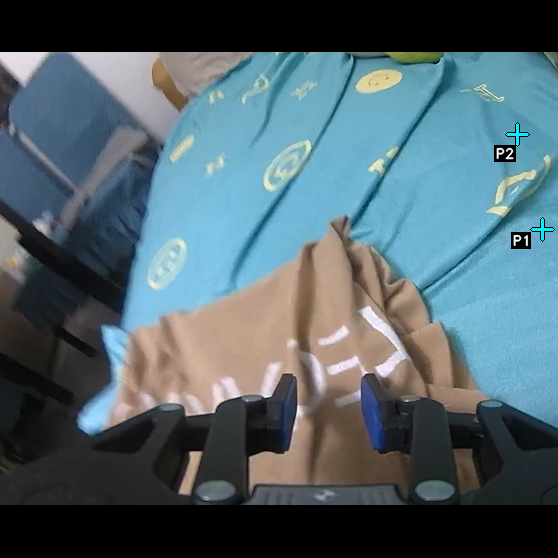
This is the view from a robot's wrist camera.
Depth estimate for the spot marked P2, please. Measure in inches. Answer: 10.9in.
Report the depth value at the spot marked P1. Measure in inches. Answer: 8.0in.
